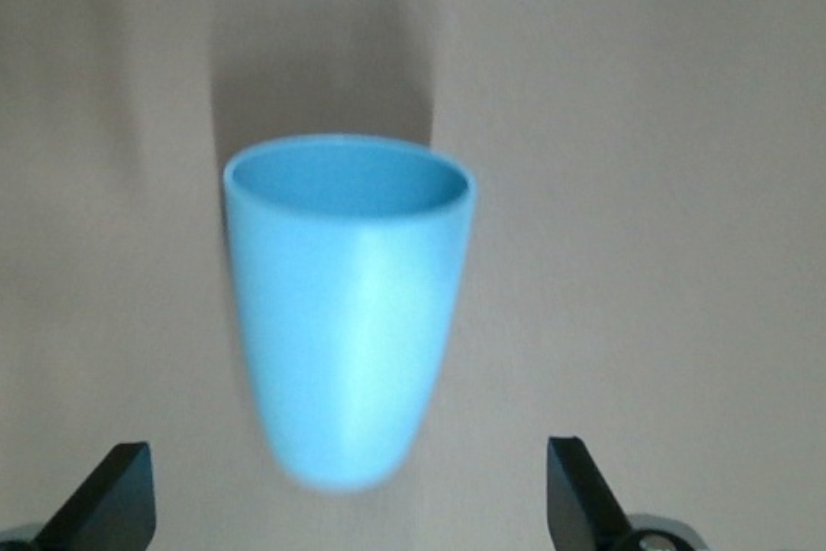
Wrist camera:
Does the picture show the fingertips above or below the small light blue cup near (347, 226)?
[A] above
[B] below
[B]
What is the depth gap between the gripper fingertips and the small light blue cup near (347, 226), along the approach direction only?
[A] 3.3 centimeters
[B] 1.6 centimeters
[A]
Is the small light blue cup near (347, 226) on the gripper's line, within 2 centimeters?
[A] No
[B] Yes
[A]
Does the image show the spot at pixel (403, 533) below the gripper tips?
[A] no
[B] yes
[B]
